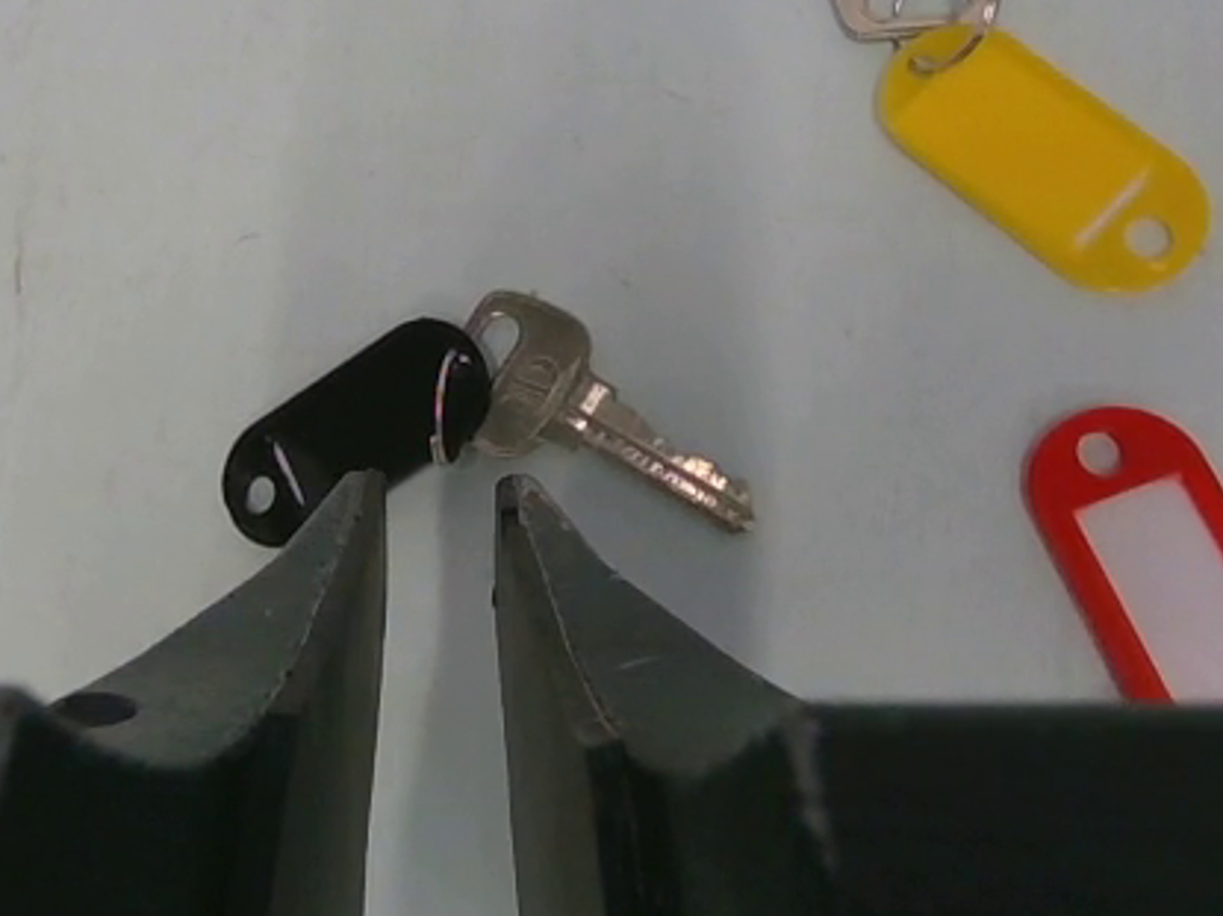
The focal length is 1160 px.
Input: The yellow key seen at (1000,125) width (centimeters)?
Output: 2.2 cm
Input: How much length does the yellow key seen at (1000,125) have (centimeters)?
Output: 5.0 cm
Input: Please report the distance between the lens and the red-headed key seen at (1189,617). Use centimeters.
Output: 14.5 cm
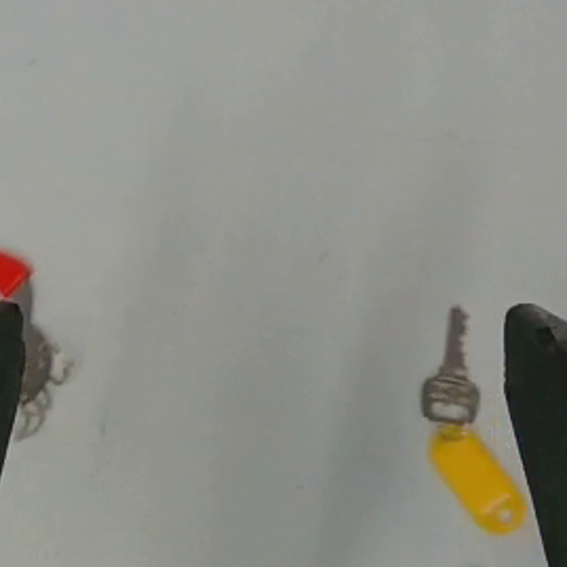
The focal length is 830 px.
Input: Please report the distance between the lens and the yellow key seen at (483,487). Use centimeters.
Output: 34.2 cm
